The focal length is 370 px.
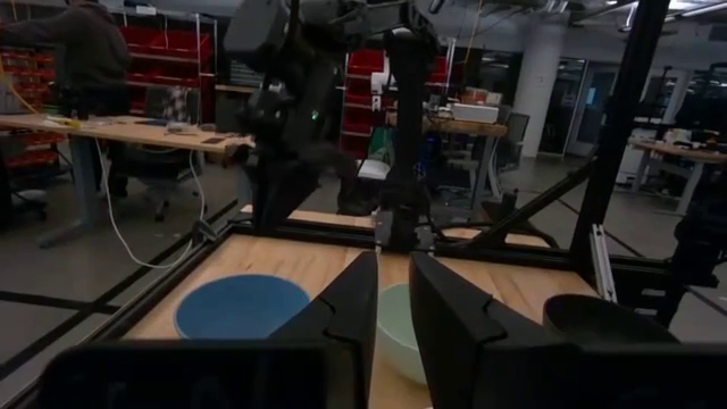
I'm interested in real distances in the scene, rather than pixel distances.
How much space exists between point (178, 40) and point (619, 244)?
18.420ft

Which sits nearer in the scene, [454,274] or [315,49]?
[454,274]

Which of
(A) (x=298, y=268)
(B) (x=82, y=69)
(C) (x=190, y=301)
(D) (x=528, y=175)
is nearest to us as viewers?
(C) (x=190, y=301)

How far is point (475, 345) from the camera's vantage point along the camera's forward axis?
0.06 m

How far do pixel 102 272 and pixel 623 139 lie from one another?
2840 mm

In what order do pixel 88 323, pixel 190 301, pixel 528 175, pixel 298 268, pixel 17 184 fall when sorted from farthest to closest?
1. pixel 528 175
2. pixel 17 184
3. pixel 88 323
4. pixel 298 268
5. pixel 190 301

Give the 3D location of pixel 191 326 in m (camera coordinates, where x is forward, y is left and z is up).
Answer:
(0.413, 0.197, -0.134)

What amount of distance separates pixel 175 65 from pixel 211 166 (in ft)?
4.74

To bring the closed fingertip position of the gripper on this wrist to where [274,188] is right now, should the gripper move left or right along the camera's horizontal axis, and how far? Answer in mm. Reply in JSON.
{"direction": "left", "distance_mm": 104}

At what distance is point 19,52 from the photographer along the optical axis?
300.8cm

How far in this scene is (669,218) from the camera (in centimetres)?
429.1

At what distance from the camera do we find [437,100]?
10.004 ft

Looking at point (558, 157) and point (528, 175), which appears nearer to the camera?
point (528, 175)

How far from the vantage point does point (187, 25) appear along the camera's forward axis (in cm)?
480.2

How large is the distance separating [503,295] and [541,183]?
4.17 m

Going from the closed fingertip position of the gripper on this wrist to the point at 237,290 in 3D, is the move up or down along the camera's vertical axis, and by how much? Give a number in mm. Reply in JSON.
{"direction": "down", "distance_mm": 88}

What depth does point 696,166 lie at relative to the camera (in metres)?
4.55

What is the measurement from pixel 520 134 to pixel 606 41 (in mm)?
1980

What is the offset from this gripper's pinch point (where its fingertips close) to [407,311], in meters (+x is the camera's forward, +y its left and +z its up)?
(0.390, -0.046, -0.121)

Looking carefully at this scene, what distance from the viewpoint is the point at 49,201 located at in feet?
11.13

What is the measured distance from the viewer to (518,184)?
429.5 cm

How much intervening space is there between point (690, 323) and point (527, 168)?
297.5cm

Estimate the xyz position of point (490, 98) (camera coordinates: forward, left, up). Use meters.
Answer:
(3.277, -1.110, 0.984)

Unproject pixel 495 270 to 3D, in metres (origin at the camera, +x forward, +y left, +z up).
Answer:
(0.751, -0.266, -0.128)

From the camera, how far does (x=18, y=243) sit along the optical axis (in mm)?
2609

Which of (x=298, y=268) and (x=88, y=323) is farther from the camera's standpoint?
(x=88, y=323)

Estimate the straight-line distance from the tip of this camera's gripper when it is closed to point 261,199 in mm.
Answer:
305
